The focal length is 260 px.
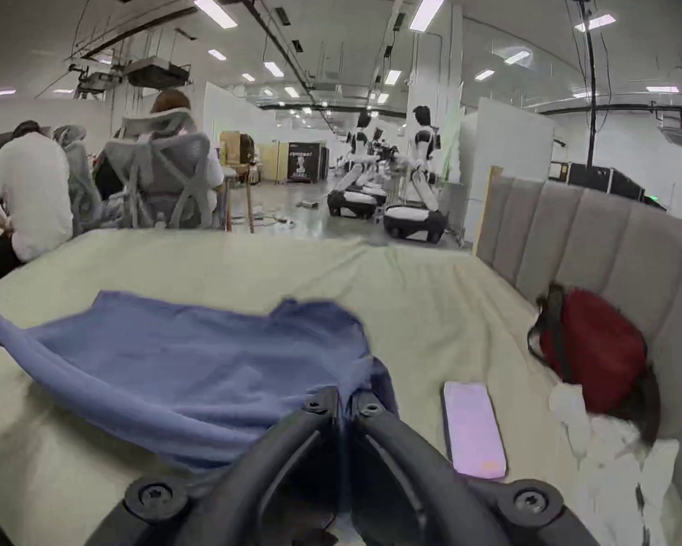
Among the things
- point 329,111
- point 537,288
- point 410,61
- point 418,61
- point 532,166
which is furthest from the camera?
point 329,111

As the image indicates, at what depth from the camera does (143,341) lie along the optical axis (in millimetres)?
359

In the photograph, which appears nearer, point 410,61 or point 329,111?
point 410,61

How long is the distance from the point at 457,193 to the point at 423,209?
2.230ft

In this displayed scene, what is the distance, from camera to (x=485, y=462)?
0.22 meters

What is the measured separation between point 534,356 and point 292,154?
769.9 cm

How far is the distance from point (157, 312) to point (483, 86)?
25.333ft

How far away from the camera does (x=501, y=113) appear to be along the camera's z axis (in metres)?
2.18

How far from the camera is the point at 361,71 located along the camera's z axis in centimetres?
607.9

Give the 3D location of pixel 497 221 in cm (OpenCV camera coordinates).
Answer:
(55.5, -18.4, 81.0)

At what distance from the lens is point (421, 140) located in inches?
95.62

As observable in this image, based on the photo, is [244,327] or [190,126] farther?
[190,126]

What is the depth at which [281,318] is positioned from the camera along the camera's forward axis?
1.532 ft

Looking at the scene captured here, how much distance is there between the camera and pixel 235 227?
111.62 inches

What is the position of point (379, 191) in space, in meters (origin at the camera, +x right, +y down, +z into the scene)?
(0.585, -1.247, 3.832)

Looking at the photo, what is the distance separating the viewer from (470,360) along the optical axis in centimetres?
40.4

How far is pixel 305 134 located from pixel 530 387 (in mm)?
7988

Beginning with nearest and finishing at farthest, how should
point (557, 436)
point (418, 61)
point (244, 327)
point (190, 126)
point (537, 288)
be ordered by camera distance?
1. point (557, 436)
2. point (244, 327)
3. point (537, 288)
4. point (190, 126)
5. point (418, 61)

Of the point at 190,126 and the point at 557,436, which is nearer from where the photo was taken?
the point at 557,436

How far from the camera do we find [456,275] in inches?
29.55

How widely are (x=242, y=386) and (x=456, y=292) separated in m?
0.56

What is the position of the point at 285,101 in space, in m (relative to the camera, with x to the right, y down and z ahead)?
(-1.729, -5.194, 6.759)

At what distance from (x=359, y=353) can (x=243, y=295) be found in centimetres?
30.1
